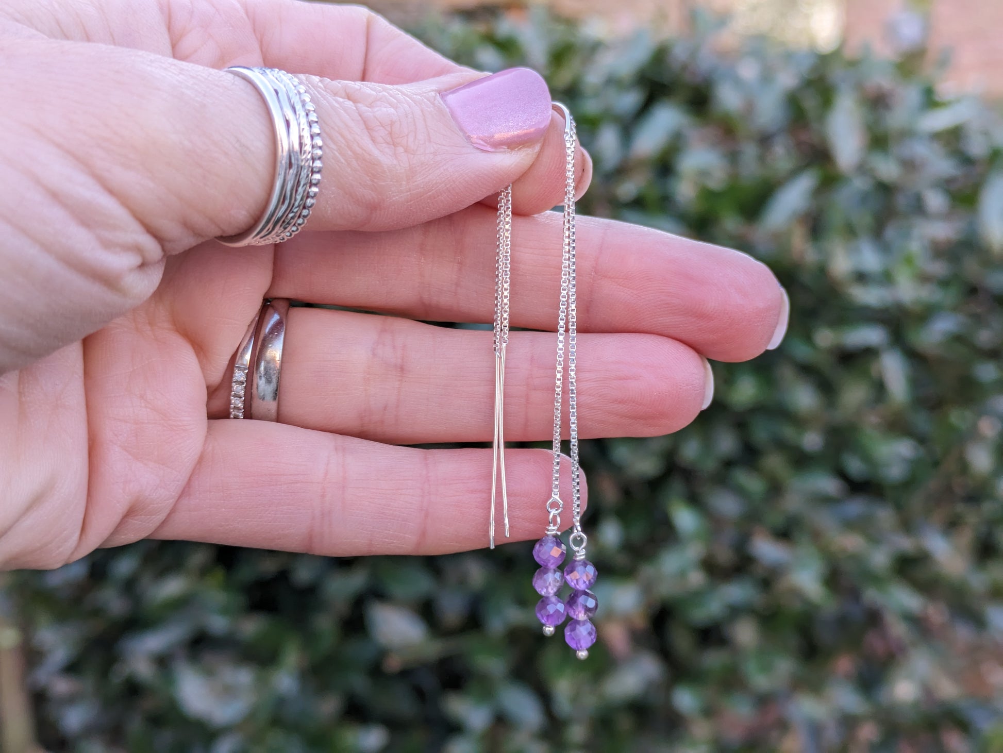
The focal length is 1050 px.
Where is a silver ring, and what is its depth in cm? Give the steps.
Pixel: (287, 157)
Endpoints: (281, 241), (287, 73)
Size in pixels = √((287 − 281)² + (241 − 73)²) = 168 px
True size ≈ 2.1 cm
Distance from the camera = focal length × true size ÷ size in pixels = 1050 × 2.1 ÷ 168 = 13.1 cm
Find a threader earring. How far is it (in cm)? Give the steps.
Pixel: (553, 532)
Endpoints: (565, 106), (569, 643)
Size in pixels = √((569 − 565)² + (643 − 106)²) = 537 px
True size ≈ 7.8 cm
Distance from the camera = focal length × true size ÷ size in pixels = 1050 × 7.8 ÷ 537 = 15.3 cm
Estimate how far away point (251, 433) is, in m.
0.156
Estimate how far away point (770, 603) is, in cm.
17.8
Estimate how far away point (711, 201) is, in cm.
17.0
